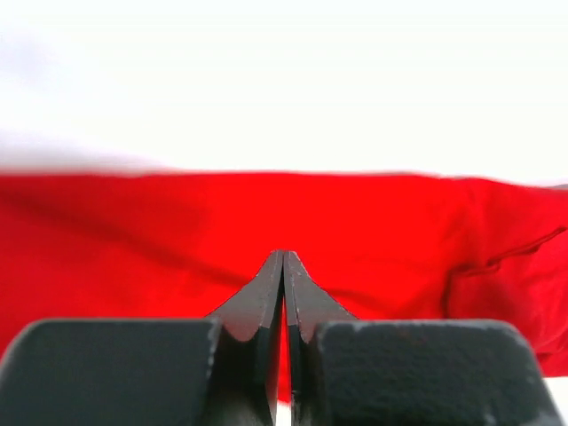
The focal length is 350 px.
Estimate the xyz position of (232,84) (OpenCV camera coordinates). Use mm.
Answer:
(-29, -80, 198)

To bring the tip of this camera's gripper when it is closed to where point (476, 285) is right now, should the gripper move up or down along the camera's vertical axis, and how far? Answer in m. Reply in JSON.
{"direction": "down", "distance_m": 0.035}

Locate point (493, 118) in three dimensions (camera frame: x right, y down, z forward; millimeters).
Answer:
(180, -89, 289)

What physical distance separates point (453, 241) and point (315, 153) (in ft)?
0.473

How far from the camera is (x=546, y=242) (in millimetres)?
318

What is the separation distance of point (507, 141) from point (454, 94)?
0.077 m

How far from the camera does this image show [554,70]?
30.7 cm

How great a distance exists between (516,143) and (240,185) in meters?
0.258

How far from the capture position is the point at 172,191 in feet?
0.649

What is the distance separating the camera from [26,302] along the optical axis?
0.178 meters

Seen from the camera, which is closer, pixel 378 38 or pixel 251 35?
pixel 251 35

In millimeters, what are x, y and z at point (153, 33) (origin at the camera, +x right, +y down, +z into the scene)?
(-68, -99, 178)

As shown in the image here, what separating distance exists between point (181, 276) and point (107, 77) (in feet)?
0.378

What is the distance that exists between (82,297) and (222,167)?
10.6cm

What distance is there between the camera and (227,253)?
21.7 centimetres

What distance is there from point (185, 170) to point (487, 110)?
0.827ft

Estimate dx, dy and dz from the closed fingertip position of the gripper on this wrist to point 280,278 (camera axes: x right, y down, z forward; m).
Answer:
(0.001, 0.000, -0.040)

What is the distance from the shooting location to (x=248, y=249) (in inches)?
8.75

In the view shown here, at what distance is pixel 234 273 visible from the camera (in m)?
0.221

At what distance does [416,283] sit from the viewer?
275 mm

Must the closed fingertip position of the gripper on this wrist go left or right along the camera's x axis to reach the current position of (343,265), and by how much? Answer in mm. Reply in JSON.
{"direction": "right", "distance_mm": 44}

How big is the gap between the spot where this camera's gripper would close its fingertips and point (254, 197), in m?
0.078

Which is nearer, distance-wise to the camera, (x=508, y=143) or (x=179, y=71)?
(x=179, y=71)

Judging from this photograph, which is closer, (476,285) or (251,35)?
(251,35)

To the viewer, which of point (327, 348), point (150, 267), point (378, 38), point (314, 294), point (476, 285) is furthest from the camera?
point (476, 285)

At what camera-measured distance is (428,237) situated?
0.890ft

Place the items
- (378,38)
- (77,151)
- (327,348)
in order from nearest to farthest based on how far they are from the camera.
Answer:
(327,348) → (77,151) → (378,38)
